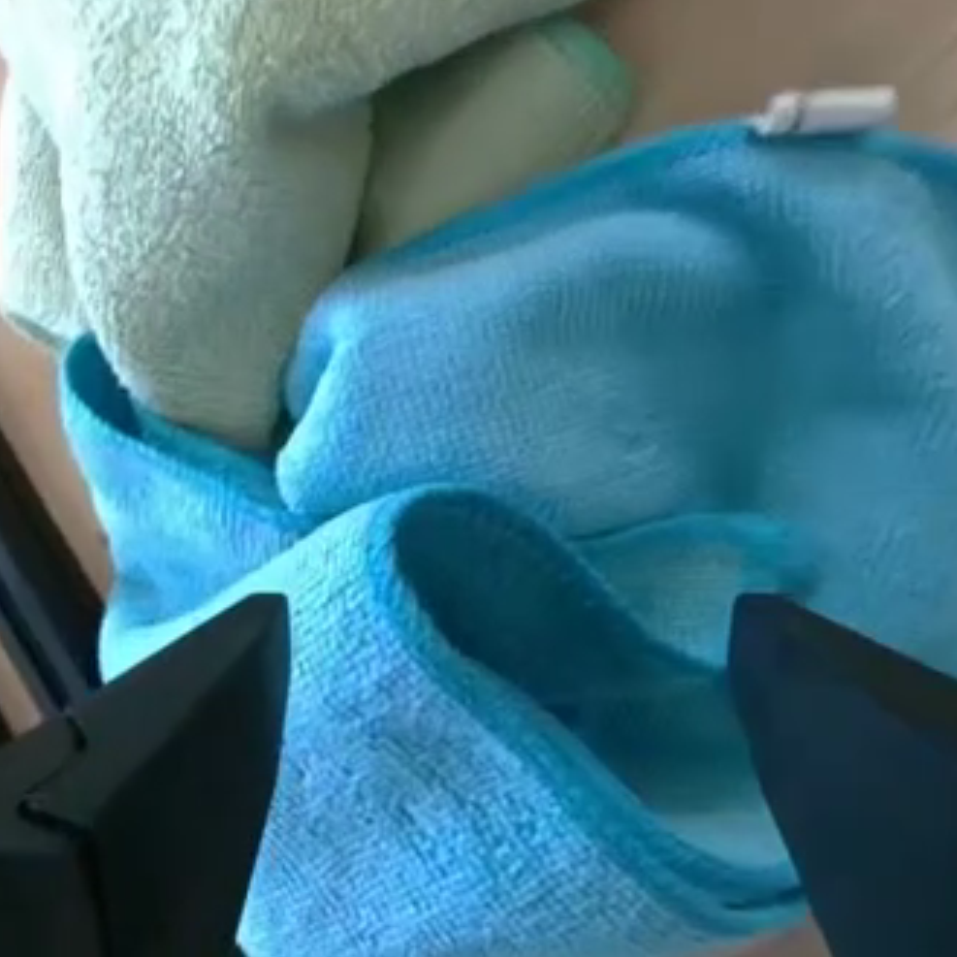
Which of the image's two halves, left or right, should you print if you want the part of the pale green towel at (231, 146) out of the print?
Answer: Right.
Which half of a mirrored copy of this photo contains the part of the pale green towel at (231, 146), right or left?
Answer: Right.
